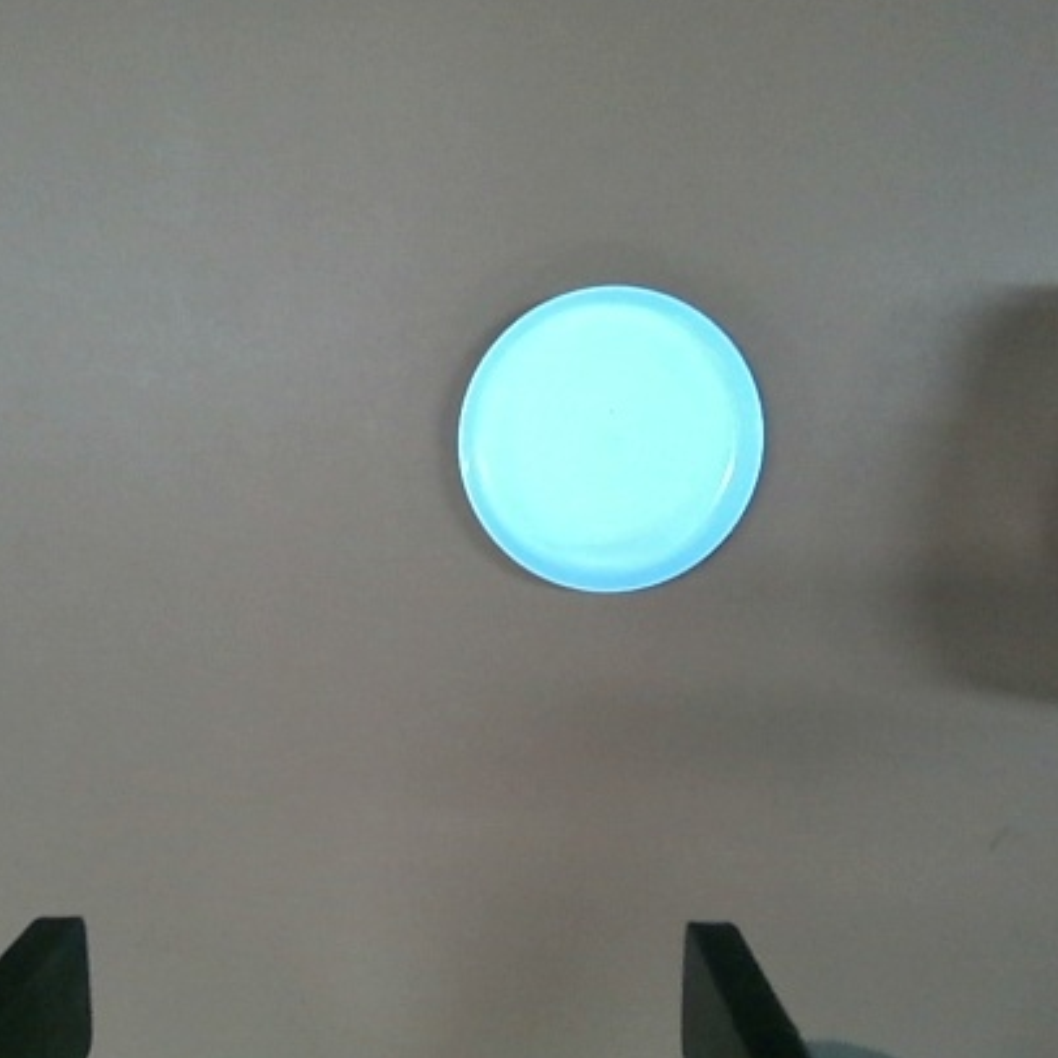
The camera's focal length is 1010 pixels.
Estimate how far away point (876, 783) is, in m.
0.663
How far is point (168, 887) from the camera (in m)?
0.694
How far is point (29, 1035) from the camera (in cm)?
13.1
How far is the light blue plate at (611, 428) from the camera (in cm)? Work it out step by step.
Real size ≈ 18.3 cm
Opposite edges: (611, 287), (611, 590)
Size in pixels = 590 − 287 = 303 px
Distance from the camera = focal length × real size / size in pixels = 1010 × 18.3 / 303 = 61.0 cm
